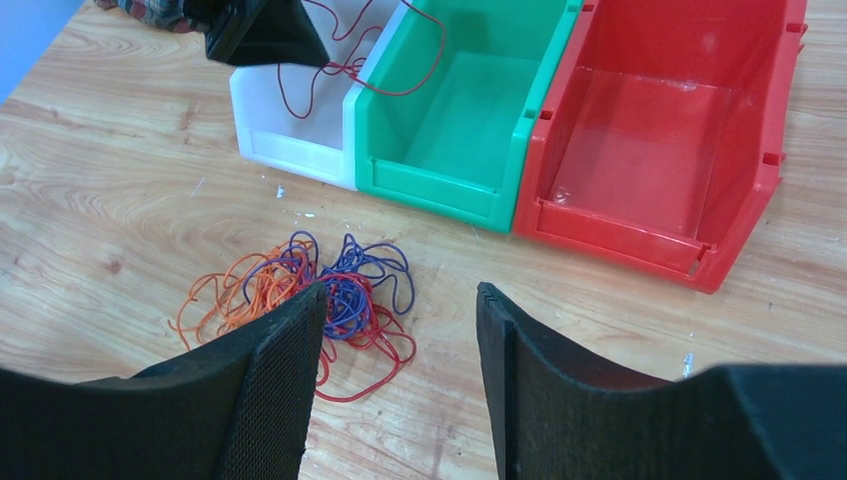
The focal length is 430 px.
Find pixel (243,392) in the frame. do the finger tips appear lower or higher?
In the frame, the finger tips appear higher than pixel (243,392).
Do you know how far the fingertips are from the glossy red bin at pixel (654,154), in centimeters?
From the end effector fingertips to the glossy red bin it is 24.8 cm.
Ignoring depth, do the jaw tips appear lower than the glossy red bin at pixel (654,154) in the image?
Yes.
